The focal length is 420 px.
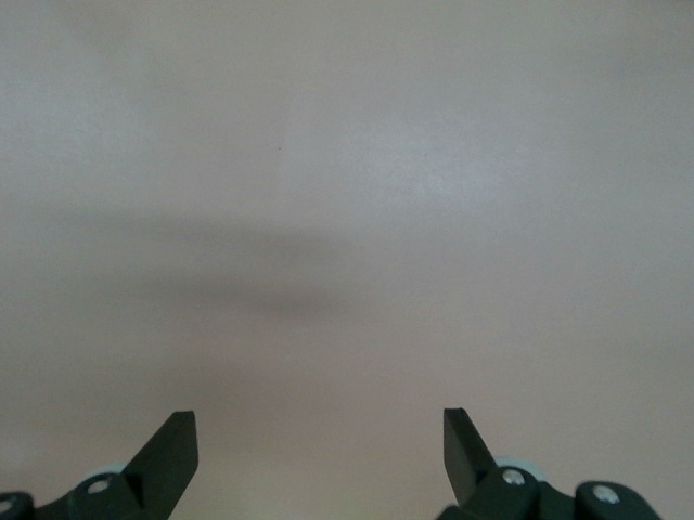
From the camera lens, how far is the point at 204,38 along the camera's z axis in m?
0.56

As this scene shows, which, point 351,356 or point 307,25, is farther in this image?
point 351,356

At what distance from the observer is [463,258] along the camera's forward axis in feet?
1.99

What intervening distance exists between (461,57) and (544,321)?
0.39m

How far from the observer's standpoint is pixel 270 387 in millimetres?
639

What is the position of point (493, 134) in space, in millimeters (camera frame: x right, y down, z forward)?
(199, -176, 578)

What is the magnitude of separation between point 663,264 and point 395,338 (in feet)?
1.32

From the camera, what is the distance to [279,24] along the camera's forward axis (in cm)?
56.0

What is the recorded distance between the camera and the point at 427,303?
616 mm

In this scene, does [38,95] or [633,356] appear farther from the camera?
[633,356]

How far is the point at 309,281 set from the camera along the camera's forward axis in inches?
24.16

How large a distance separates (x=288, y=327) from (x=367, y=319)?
0.383 feet

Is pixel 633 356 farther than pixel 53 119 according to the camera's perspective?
Yes

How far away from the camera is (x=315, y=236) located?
604 mm

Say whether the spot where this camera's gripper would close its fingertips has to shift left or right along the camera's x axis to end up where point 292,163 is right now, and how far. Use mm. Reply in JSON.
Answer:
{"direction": "left", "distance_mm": 70}

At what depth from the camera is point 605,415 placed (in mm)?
639

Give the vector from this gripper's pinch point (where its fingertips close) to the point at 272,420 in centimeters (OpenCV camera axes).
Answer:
(-10.8, 18.7, 48.3)

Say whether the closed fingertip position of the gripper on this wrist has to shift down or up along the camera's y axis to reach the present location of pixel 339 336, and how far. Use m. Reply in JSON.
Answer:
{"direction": "down", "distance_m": 0.052}

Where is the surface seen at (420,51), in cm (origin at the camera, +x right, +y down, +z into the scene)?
(9.5, -28.4, 56.2)

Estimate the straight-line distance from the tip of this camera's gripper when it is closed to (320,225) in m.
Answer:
0.45

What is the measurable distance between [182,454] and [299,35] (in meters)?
0.56

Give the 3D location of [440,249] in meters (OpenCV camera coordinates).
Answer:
(0.131, -0.017, 0.603)

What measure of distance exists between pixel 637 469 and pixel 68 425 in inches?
35.27

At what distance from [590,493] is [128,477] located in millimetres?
117

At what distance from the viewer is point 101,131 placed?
58.5cm
